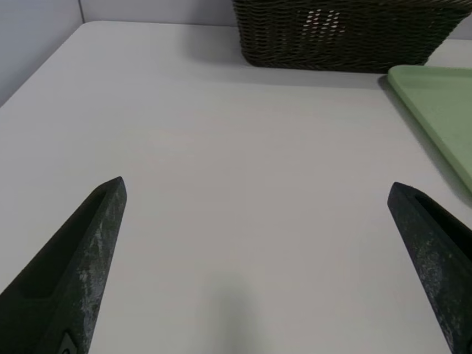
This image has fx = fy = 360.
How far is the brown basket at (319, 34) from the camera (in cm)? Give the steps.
True size ≈ 24.3 cm
Edge pixels: (240, 36), (446, 36)
Size in pixels = 446 − 240 = 206 px
Depth = focal length × true size / size in pixels = 360 × 24.3 / 206 = 42.5 cm
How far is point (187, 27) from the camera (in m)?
0.554
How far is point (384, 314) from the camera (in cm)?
20.2
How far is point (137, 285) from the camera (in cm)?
21.0
